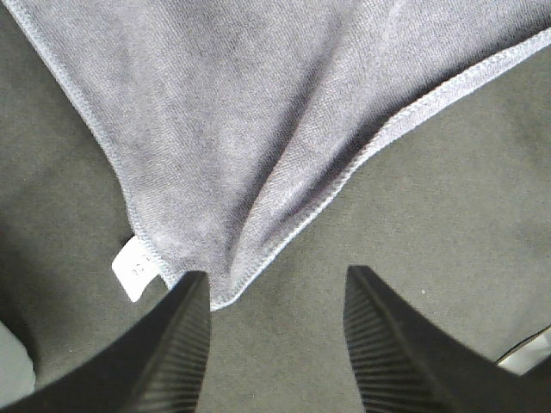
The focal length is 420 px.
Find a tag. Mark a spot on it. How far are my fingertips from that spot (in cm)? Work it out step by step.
Where the fingertips would meet: at (273, 299), depth ~ 12.1 cm
Tag: at (133, 269), depth ~ 21.9 cm
Forward = object depth - fingertip depth = 21.9 - 12.1 = 9.8 cm
Right of the fingertips ~ -7.2 cm
Down from the fingertips ~ 1.0 cm
Straight-line distance = sqrt(forward**2 + right**2 + down**2) = sqrt(9.8**2 + (-7.2)**2 + 1.0**2) = 12.2 cm
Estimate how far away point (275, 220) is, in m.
0.225
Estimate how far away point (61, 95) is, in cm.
19.9
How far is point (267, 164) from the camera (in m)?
0.218
